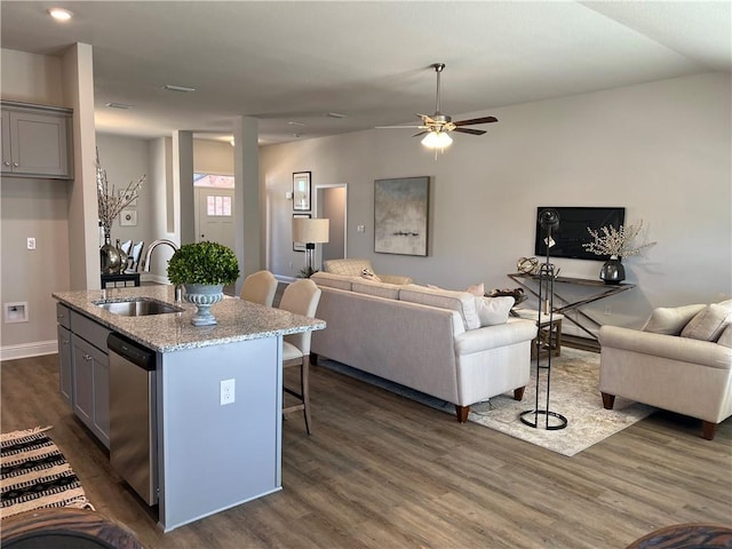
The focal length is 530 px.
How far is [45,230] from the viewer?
16.8ft

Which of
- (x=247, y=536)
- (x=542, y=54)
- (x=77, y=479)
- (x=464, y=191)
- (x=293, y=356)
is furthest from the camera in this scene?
(x=464, y=191)

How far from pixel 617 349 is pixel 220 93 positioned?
519 centimetres

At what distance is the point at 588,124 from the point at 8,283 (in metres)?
6.44

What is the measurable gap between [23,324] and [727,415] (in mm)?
6045

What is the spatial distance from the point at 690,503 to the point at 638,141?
428cm

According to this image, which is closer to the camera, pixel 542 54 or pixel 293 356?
pixel 293 356

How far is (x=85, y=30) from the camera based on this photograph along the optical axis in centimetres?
426

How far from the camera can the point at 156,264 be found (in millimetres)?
10789

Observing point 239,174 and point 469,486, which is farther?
point 239,174

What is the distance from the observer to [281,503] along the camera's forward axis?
271cm

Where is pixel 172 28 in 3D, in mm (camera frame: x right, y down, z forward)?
(-1533, -1949, 4164)

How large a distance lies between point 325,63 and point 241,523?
161 inches

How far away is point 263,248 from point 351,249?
3.07m

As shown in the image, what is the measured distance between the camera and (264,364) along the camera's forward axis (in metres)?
2.69

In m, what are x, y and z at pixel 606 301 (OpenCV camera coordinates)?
(2.81, 0.31, 6.15)

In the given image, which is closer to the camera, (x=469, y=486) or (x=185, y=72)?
(x=469, y=486)

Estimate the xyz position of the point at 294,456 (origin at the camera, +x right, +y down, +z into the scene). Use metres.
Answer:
(-0.44, 1.12, 3.23)

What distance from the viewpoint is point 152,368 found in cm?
239

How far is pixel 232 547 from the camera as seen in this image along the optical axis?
2.34 metres

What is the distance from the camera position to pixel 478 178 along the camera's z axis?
743 cm

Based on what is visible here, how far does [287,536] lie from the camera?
7.93 feet

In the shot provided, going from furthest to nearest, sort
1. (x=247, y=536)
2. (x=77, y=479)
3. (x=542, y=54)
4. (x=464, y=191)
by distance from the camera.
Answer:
(x=464, y=191), (x=542, y=54), (x=77, y=479), (x=247, y=536)
